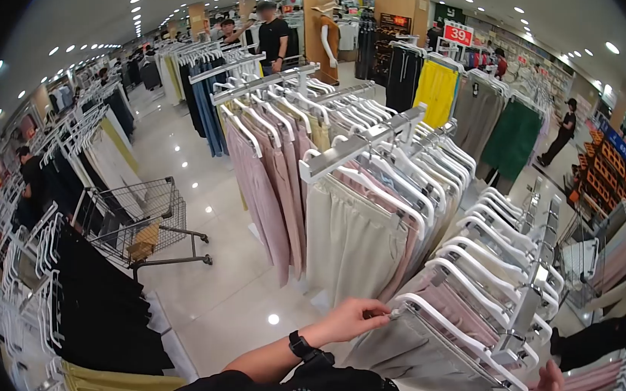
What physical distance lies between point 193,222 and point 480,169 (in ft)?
8.874

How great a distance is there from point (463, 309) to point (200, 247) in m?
1.899

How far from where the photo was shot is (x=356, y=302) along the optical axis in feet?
1.342

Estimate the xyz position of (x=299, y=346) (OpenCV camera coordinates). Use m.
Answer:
(-0.029, 0.286, 0.376)

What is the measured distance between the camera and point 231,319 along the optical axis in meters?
1.577

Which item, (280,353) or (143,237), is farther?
(143,237)

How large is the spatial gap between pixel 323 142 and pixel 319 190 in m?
0.244

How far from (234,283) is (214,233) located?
481 millimetres

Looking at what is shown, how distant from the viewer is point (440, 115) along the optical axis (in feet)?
5.651

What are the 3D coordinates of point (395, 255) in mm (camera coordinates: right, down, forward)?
(208, 152, 551)

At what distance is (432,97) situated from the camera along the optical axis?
165.3 cm

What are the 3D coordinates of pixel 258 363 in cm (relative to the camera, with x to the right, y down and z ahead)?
(-10.4, 30.5, 33.8)

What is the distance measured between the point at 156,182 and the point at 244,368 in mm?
1486

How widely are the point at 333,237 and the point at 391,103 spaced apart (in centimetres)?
188.4

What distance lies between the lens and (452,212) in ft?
2.669

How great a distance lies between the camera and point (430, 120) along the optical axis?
1.794m

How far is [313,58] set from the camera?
8.681 feet

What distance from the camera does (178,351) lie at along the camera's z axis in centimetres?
114.9

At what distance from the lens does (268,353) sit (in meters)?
0.357
